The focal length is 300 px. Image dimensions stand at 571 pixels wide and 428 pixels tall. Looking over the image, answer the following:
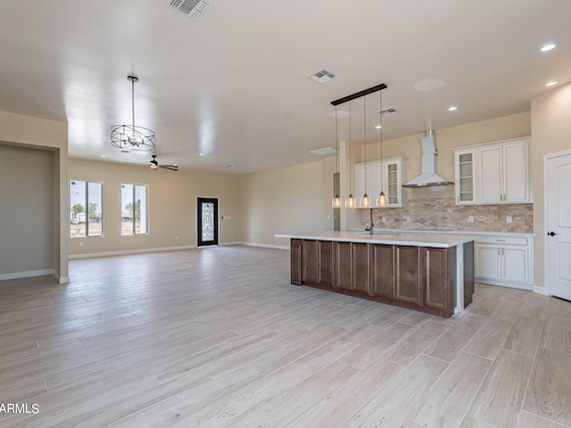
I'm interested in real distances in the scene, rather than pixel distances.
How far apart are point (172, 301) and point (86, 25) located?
3.40 m

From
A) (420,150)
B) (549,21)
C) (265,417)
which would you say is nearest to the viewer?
(265,417)

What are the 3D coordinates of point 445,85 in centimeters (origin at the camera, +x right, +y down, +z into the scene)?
(217, -175, 404)

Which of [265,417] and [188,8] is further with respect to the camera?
[188,8]

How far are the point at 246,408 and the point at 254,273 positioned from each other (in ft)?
14.8

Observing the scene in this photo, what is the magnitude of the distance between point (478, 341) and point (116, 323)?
3887mm

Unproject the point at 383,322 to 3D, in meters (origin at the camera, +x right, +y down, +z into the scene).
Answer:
(1.13, 1.25, 3.42)

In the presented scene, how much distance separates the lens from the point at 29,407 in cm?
197

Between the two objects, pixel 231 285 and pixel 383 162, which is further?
pixel 383 162

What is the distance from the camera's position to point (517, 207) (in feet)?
16.9

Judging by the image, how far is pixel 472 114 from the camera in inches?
204

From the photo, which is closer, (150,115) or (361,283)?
(361,283)

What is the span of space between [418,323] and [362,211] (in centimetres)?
416

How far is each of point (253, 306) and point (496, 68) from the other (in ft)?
14.0

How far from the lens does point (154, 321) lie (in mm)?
3539

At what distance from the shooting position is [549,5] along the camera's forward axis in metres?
2.49

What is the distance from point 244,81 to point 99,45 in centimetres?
160

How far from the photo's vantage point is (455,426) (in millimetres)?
1742

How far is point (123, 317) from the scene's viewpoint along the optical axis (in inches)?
145

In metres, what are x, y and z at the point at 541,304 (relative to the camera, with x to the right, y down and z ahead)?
(3.46, 1.22, 4.00)

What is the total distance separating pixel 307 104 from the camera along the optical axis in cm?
474

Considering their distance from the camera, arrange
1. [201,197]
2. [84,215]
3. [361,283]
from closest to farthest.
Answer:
[361,283] → [84,215] → [201,197]

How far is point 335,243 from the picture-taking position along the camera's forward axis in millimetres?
4673
